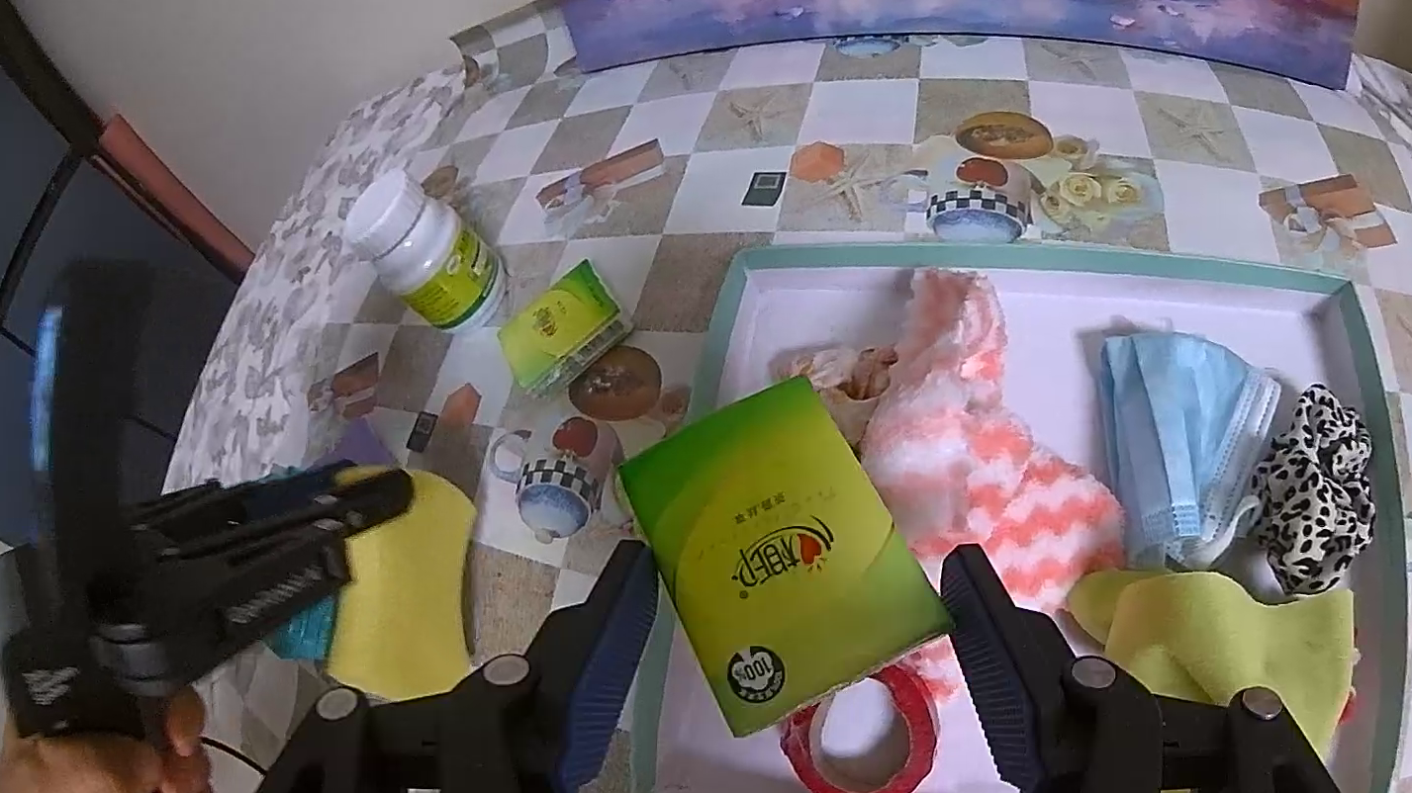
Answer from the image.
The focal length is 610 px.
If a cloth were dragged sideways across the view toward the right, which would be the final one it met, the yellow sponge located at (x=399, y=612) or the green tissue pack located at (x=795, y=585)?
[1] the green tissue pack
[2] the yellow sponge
1

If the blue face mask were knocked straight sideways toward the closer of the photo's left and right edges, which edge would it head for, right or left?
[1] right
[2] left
1

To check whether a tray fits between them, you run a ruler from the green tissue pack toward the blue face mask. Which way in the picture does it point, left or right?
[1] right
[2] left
1

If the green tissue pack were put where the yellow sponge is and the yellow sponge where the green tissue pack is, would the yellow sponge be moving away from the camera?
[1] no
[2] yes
1

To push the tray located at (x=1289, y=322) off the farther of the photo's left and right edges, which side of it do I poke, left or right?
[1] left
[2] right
2

